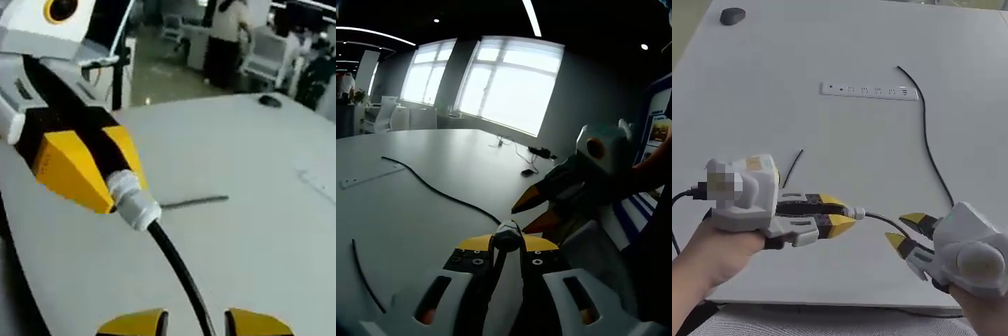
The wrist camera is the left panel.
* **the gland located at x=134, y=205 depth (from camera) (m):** 0.124
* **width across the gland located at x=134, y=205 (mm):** 18
